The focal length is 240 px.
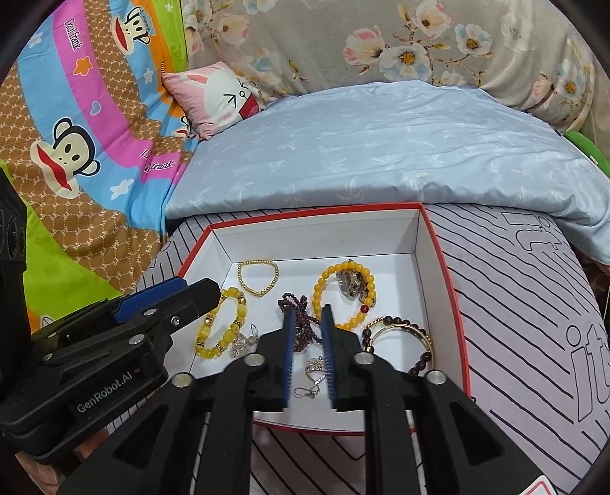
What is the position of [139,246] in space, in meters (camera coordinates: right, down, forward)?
(-0.340, -0.021, 0.395)

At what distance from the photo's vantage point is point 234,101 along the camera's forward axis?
2.492 ft

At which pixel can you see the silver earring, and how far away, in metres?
(314, 374), 0.176 metres

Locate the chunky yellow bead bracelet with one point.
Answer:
[221,327]

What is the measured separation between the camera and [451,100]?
0.574m

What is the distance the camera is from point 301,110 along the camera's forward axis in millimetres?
709

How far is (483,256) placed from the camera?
208 mm

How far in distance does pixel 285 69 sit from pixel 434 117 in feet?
2.264

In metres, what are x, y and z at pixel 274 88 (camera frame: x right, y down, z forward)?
(-0.145, -0.760, 0.870)

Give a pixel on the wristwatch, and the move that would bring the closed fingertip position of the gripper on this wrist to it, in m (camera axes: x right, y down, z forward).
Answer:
(352,284), offset (0.041, -0.011, 0.082)

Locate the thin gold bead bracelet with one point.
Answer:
(257, 280)

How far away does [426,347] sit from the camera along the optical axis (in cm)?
16.5

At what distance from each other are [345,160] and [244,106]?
2.389 feet

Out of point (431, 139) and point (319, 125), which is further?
point (319, 125)

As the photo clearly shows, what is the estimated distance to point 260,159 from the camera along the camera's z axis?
436mm

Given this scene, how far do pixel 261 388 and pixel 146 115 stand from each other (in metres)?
0.838

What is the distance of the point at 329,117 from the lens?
576mm

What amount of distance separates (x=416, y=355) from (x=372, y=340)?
0.039 metres

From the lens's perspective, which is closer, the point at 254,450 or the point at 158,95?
the point at 254,450

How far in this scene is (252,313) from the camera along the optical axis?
0.233 metres

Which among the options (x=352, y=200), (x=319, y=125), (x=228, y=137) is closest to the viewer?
(x=352, y=200)
